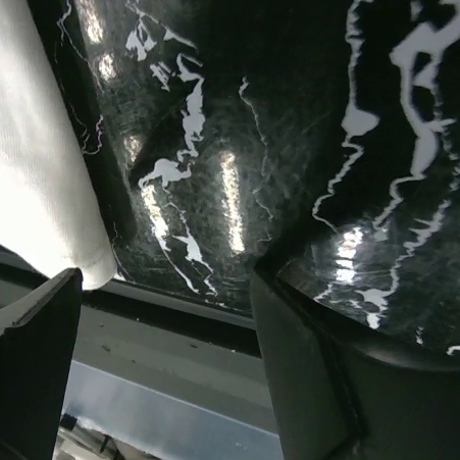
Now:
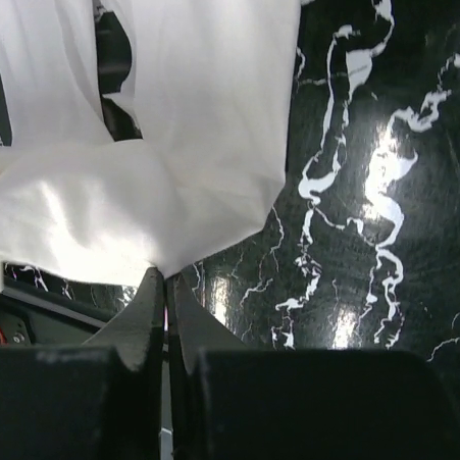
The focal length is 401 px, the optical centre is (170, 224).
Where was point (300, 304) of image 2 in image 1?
[184, 170]
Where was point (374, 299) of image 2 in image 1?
[369, 122]
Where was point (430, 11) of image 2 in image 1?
out of view
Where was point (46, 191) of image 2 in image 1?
out of view
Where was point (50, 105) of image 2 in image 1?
out of view
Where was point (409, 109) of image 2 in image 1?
out of view
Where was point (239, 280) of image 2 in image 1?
hidden
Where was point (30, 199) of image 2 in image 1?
out of view
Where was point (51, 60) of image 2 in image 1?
out of view
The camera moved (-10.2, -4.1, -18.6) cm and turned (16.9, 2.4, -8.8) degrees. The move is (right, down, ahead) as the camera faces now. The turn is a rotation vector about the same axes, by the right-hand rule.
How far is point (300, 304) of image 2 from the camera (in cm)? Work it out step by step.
In image 1: (184, 170)
Lens distortion: small
With the camera's turn undone = (184, 170) rotated by (-16.9, -2.4, 8.8) degrees = (166, 290)
Parallax in x = 166 − 300 = -134 px
Pixels from centre = 166 − 170 = -4 px
Depth = (focal length × move right − pixels from centre × move ahead) / parallax = (401 × (-10.2) − (-4) × (-18.6)) / (-134) = (-4090.2 − 74.4) / (-134) = -4164.6 / (-134) = 31.1 cm
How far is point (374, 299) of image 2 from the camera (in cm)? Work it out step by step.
In image 1: (369, 122)
Lens distortion: small
With the camera's turn undone = (369, 122) rotated by (-16.9, -2.4, 8.8) degrees = (349, 272)
Parallax in y = 272 − 299 = -27 px
Pixels from centre = 272 − 224 = 48 px
Depth = (focal length × move down − pixels from centre × move ahead) / parallax = (401 × (-4.1) − 48 × (-18.6)) / (-27) = (-1644.1 − (-892.8)) / (-27) = -751.3 / (-27) = 27.8 cm
